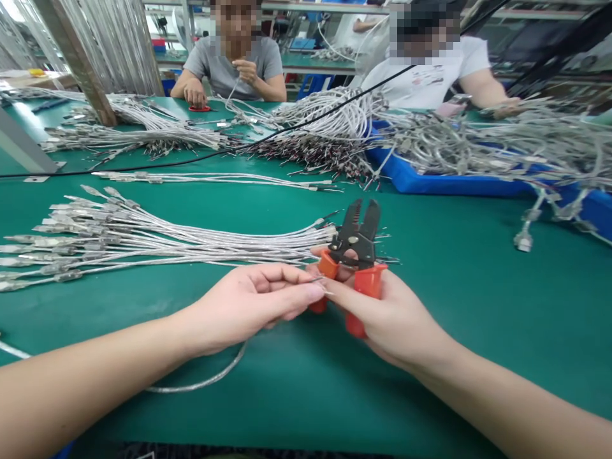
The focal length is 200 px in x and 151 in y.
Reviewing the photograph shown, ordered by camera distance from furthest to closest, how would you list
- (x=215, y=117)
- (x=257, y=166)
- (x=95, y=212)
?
(x=215, y=117) > (x=257, y=166) > (x=95, y=212)

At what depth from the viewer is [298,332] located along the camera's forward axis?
0.245 meters

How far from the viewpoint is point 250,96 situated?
2.936ft

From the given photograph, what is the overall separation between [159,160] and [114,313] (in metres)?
0.442

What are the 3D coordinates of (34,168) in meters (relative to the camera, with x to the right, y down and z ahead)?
(-0.536, -0.167, 0.237)

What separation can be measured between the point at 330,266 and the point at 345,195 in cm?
30.3

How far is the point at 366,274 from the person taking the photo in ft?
0.654

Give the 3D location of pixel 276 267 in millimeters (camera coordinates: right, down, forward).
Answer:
(-29, 48, 194)

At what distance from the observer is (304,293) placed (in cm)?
17.1

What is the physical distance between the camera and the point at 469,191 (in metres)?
0.533

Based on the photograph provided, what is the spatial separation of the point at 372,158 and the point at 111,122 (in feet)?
2.556

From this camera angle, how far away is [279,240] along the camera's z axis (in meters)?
0.315

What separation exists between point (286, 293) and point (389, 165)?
52.6 centimetres

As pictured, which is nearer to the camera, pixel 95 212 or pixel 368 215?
pixel 368 215

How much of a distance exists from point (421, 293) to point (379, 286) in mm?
273

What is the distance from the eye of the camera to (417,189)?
527 mm

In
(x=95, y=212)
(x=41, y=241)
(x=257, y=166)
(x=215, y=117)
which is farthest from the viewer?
(x=215, y=117)

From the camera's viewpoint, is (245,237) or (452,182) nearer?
(245,237)

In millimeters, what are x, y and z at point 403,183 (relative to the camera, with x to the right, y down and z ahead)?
(193, -133, 528)

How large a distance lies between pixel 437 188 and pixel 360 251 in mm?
405

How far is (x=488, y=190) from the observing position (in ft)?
1.769

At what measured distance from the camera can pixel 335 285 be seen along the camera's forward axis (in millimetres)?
204

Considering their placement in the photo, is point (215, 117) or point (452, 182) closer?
point (452, 182)
